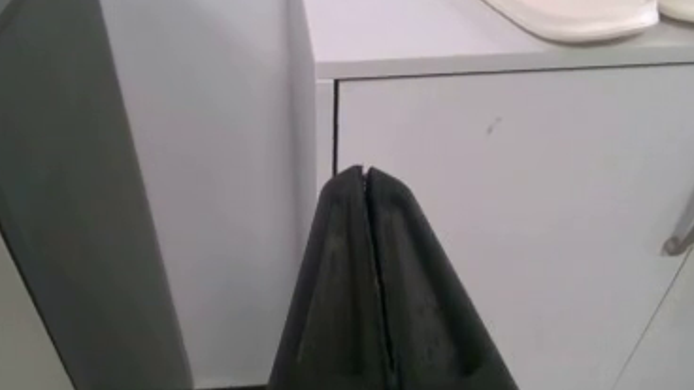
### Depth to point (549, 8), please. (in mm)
361

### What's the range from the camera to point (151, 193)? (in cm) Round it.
73

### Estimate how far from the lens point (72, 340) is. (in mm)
472

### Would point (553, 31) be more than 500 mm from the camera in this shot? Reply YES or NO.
NO

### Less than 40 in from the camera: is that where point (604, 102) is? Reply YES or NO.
YES

